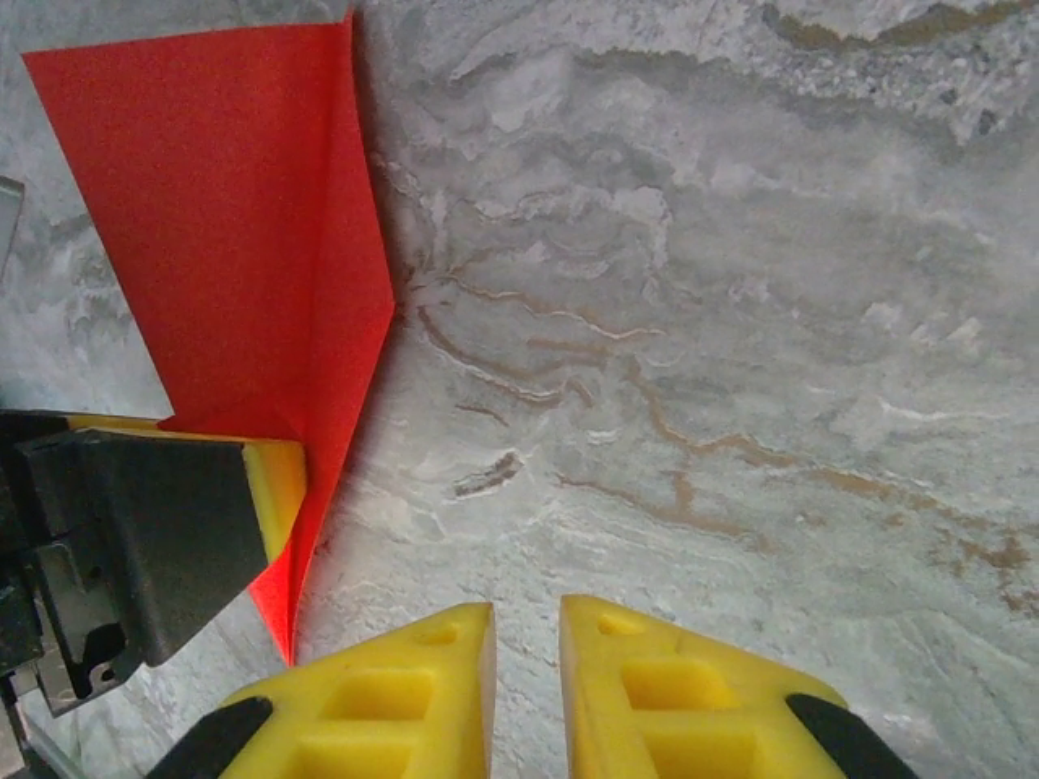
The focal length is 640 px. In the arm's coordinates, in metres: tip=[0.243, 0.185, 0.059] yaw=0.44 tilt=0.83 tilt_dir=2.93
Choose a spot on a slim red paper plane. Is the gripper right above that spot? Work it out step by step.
Slim red paper plane: pixel (215, 150)
Spot straight below the gripper: (675, 568)
Offset right in the picture ≈ -0.117 m
Offset up in the picture ≈ 0.107 m
Picture right, in the arm's axes = (cos(yaw), sin(yaw)) = (cos(0.44), sin(0.44)) = (0.905, 0.426)
Picture up, in the arm's axes = (-sin(yaw), cos(yaw)) = (-0.426, 0.905)
Move = offset right · picture right + offset up · picture up = -0.117 · (0.905, 0.426) + 0.107 · (-0.426, 0.905) = (-0.151, 0.047) m
New position = tip + move = (0.243, 0.185) + (-0.151, 0.047) = (0.092, 0.232) m
Length of the move = √((-0.151)² + 0.047²) = 0.158 m
Lined up (within 0.02 m)? 0.158 ≥ 0.02, so no
